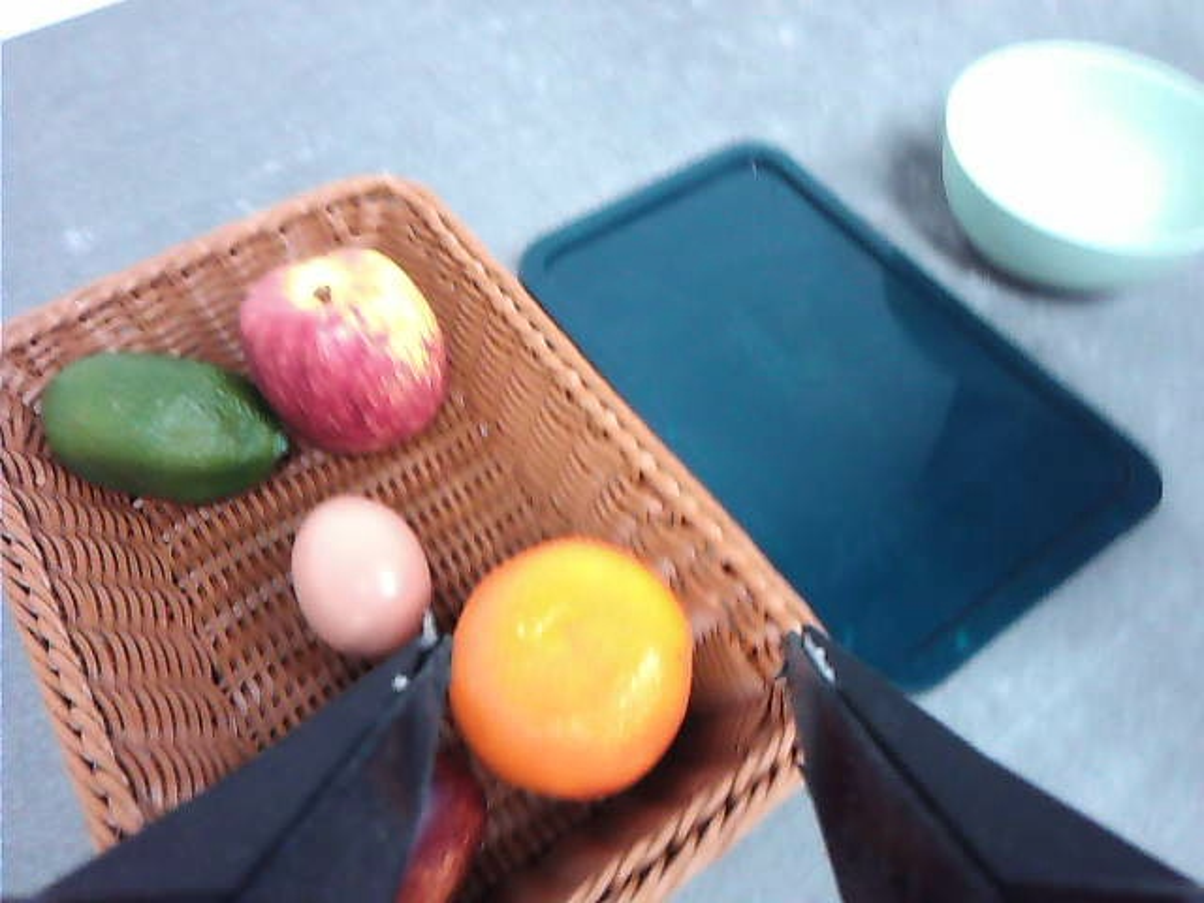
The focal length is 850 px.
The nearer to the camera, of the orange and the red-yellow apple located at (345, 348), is the orange.
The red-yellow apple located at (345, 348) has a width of 6.8cm.
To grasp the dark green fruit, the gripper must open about 5.1cm.
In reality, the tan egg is 4.5cm wide.
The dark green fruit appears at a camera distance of 30.2cm.
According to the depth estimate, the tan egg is 28.3cm from the camera.
